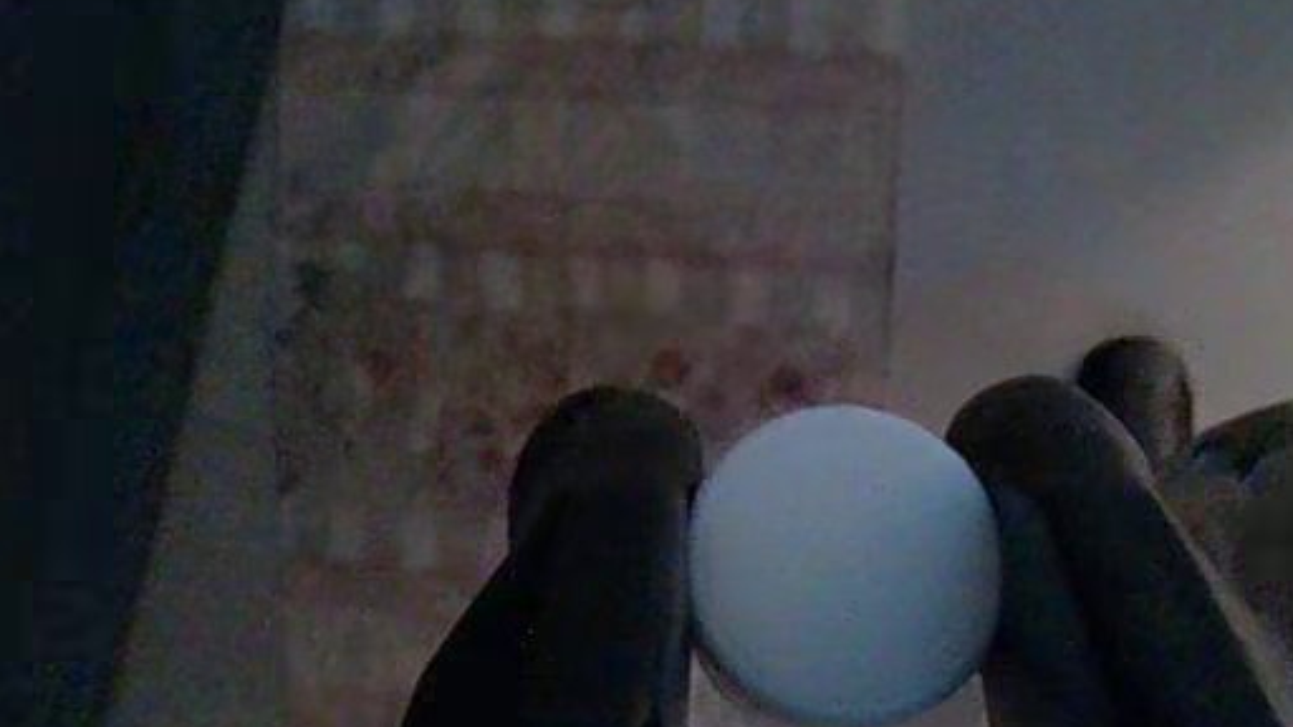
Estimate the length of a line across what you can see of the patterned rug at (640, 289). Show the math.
True span ~ 39.8 cm
Edge pixels: (281, 283), (890, 294)
Apparent span = sqrt((890 - 281)**2 + (294 - 283)**2) = 609 px
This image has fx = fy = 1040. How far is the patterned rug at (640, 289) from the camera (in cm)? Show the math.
Distance from the camera = focal length * true span / apparent span = 1040 * 39.8 / 609 = 68.0 cm
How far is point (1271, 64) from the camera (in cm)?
58.7
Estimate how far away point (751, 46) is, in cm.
62.4
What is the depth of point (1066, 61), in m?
0.601
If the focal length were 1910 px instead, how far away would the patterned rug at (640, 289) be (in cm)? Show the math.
Distance from the camera = focal length * true span / apparent span = 1910 * 39.8 / 609 = 124.8 cm
